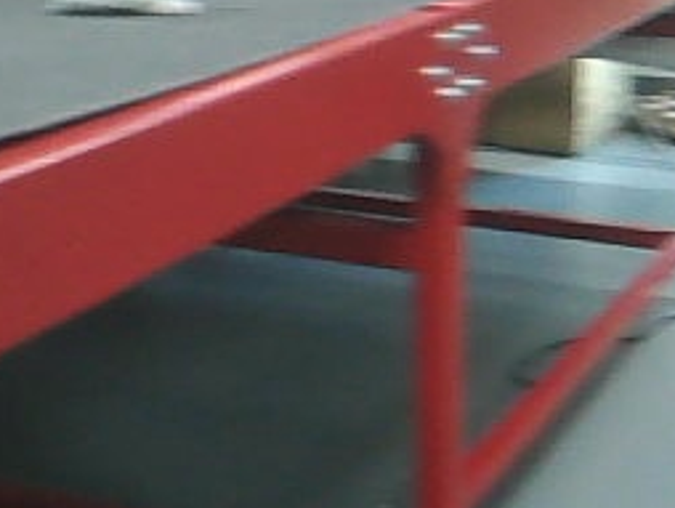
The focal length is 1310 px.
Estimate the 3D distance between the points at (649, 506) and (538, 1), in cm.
87.4
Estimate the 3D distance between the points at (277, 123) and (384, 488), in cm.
116.4
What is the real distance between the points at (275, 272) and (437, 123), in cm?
29.1
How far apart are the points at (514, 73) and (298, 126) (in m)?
0.41
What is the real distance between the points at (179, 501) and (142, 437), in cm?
28.3
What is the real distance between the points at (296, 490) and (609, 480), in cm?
49.3
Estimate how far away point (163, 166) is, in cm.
80.8
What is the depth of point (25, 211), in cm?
70.9
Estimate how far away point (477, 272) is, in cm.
127.9
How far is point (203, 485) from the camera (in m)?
2.05
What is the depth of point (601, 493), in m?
2.05
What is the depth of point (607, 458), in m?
2.17
